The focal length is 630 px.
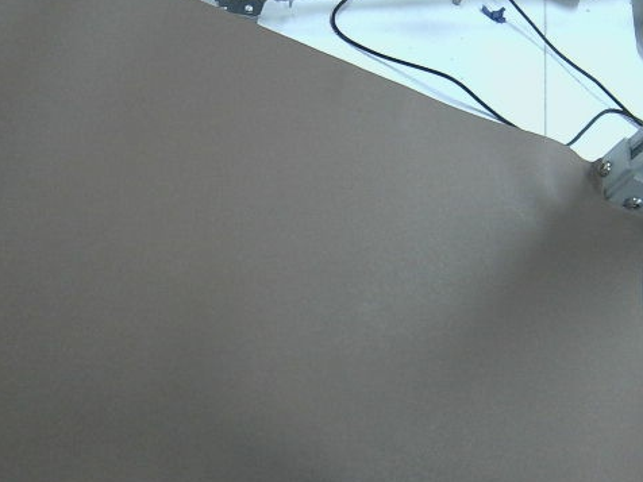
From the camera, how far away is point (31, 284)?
0.790 feet

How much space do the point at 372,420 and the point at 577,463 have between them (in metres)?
0.10

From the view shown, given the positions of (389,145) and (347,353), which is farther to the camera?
(389,145)

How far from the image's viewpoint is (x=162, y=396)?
0.23 meters

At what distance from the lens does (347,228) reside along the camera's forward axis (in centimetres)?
30.7

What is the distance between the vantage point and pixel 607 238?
36.4 cm

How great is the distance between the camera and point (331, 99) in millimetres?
351

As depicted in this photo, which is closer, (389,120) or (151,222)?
(151,222)

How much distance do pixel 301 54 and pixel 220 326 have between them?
17.8cm

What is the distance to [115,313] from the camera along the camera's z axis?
0.24 metres

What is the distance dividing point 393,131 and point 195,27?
4.82 inches

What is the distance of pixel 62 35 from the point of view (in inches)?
12.24

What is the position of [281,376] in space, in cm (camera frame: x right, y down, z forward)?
(-1.6, 5.5, 25.5)

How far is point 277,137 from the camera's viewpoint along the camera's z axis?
0.32 m

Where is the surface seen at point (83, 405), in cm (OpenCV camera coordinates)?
(-8.7, 6.0, 22.3)

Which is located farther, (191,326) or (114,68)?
(114,68)

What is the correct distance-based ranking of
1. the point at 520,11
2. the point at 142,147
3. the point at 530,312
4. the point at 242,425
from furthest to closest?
the point at 520,11 > the point at 530,312 > the point at 142,147 > the point at 242,425

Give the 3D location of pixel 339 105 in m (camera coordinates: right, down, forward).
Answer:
(0.010, -0.074, 0.351)

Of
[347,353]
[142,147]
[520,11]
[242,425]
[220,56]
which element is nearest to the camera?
[242,425]

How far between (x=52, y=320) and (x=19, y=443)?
1.85 inches

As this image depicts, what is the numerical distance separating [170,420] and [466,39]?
49.7 cm

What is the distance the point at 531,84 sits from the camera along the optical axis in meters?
0.60

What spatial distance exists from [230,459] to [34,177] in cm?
14.4
